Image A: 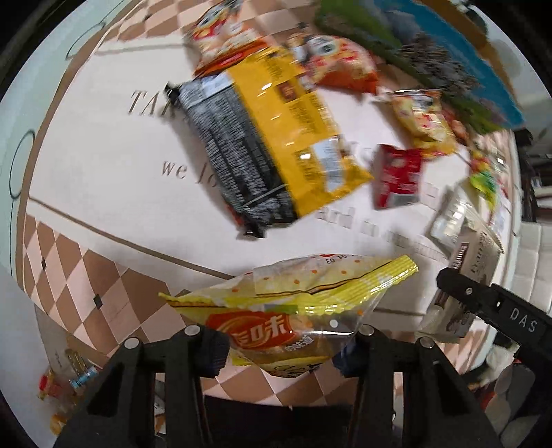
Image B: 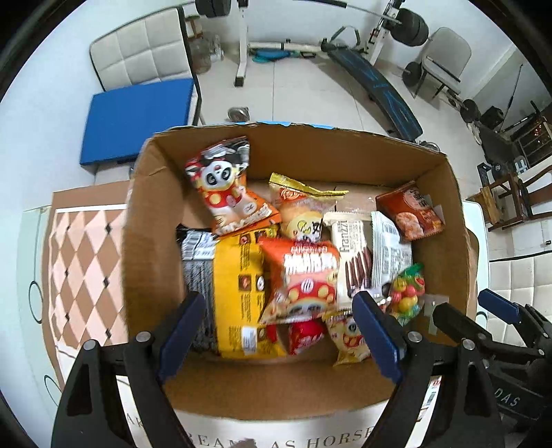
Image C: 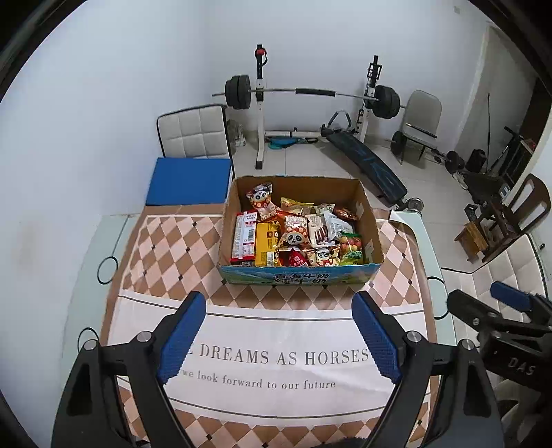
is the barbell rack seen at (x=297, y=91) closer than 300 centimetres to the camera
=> yep
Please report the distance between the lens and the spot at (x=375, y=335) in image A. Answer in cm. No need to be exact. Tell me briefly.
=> Approximately 7 centimetres.
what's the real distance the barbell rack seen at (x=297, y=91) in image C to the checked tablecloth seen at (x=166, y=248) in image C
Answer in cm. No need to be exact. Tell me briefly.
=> Best guess: 160 centimetres.
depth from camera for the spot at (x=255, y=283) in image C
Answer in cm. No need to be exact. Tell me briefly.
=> The camera is 46 centimetres from the spot at (x=255, y=283) in image C.
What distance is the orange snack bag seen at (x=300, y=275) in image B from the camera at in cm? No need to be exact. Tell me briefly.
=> The depth is 17 centimetres.
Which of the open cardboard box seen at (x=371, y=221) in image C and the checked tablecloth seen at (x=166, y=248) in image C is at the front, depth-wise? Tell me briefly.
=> The open cardboard box is closer.
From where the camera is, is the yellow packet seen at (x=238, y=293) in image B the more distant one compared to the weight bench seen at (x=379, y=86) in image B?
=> nope
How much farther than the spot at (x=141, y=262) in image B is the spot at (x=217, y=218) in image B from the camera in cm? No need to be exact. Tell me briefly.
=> The spot at (x=217, y=218) in image B sits 4 centimetres further back.
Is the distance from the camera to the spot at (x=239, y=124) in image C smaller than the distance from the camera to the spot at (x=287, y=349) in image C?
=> nope
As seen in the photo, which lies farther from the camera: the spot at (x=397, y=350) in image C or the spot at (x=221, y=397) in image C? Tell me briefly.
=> Probably the spot at (x=221, y=397) in image C.
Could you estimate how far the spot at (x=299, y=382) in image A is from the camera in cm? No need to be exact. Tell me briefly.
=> Depth: 19 centimetres.
